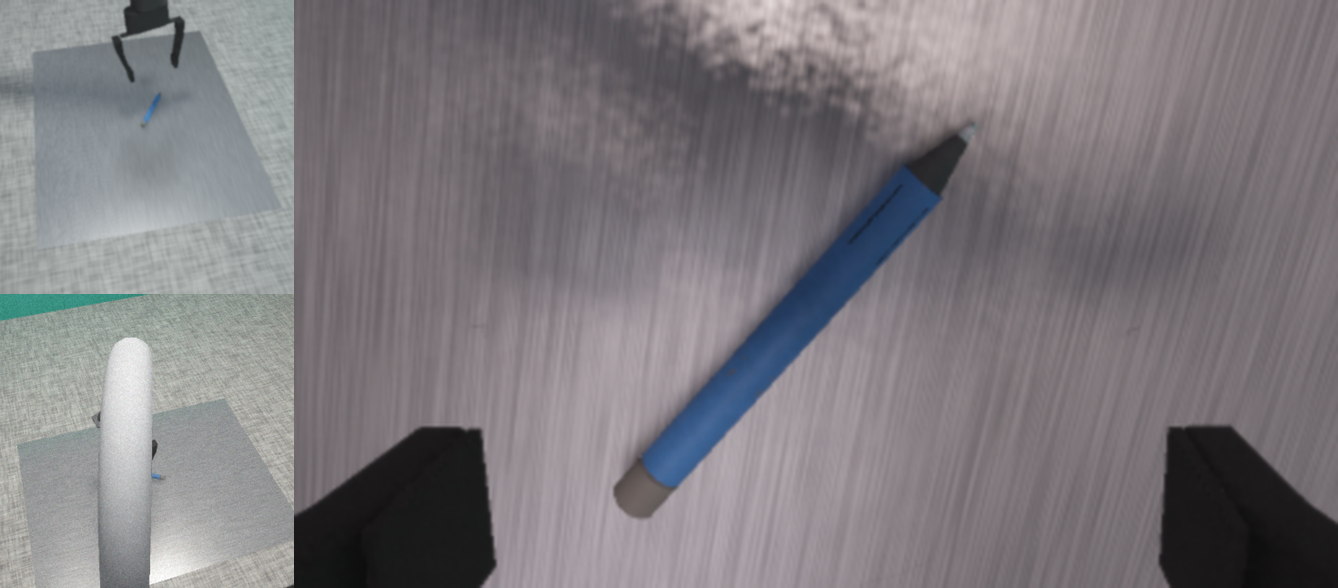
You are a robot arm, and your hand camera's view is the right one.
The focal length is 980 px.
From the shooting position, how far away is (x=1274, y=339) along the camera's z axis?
21.9 centimetres

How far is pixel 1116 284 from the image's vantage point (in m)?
0.215

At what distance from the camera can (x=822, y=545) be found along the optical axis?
0.238 m

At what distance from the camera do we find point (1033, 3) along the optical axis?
0.196 m

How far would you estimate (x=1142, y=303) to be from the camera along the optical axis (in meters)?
0.216

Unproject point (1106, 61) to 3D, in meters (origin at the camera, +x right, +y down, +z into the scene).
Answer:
(0.061, -0.049, 0.199)

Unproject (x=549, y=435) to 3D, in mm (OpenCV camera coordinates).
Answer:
(-60, 32, 230)

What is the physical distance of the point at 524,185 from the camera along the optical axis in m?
0.211

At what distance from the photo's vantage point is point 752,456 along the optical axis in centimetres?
23.1

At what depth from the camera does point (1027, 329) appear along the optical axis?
0.219 metres

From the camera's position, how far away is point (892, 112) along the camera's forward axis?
0.204 meters
